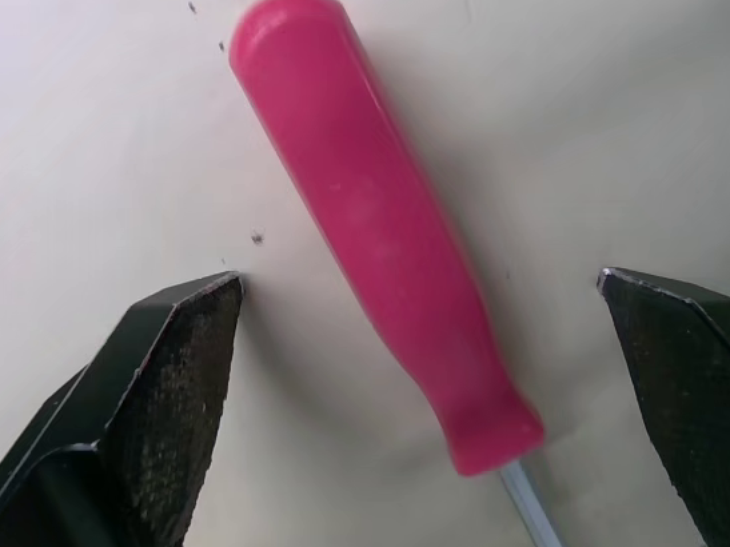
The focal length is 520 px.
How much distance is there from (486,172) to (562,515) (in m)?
0.071

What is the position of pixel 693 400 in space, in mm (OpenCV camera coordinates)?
(46, 18, 73)

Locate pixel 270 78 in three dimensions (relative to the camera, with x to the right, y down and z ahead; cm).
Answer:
(-1.5, -3.0, 7.9)

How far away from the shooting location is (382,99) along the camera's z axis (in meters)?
0.082

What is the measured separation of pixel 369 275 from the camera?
8.7cm

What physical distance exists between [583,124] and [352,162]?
0.047 meters

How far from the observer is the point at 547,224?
3.95 inches

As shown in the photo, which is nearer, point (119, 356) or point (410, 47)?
point (119, 356)

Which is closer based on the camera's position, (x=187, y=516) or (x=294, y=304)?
(x=187, y=516)

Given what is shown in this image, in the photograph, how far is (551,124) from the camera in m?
0.097

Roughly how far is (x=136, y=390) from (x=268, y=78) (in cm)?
4.9

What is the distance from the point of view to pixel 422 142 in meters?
0.099

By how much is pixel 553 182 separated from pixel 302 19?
2.14 inches

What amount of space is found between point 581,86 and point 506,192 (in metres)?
0.024

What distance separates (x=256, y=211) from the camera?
0.101m

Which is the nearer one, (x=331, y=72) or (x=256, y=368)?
(x=331, y=72)

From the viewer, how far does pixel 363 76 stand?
80 millimetres

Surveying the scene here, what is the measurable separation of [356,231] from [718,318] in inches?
2.09

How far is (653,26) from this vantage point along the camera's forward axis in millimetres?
93

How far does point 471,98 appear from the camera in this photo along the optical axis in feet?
0.317

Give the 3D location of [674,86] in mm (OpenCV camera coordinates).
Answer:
(58, -35, 95)
